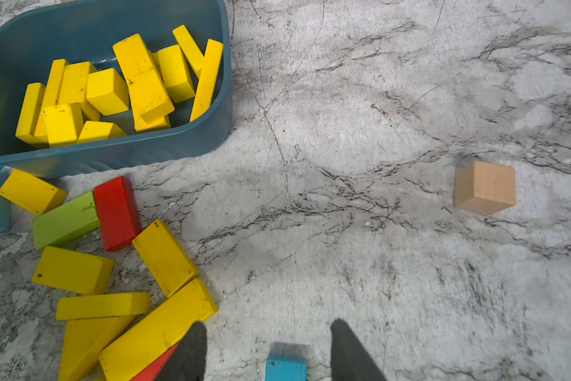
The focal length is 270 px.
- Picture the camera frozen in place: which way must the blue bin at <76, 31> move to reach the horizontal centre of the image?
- Right
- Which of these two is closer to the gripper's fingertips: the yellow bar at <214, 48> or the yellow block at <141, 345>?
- The yellow block
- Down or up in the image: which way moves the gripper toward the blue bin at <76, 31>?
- Up
